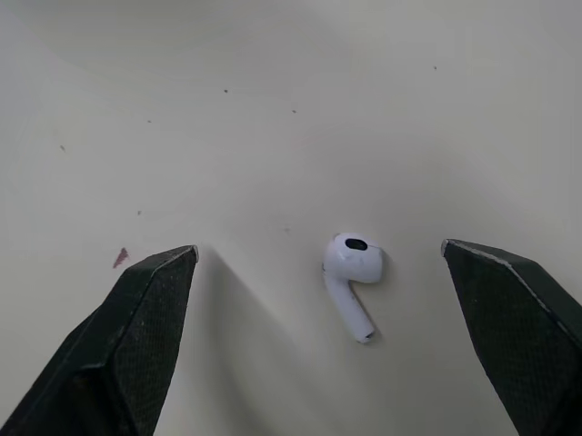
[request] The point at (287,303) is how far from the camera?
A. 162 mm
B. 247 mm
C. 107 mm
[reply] C. 107 mm
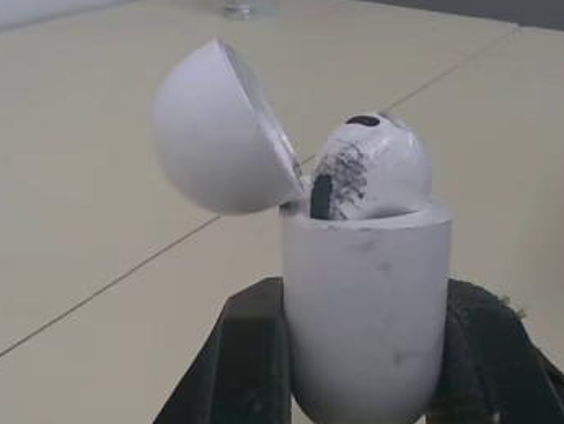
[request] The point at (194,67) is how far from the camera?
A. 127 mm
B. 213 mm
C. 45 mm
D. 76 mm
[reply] D. 76 mm
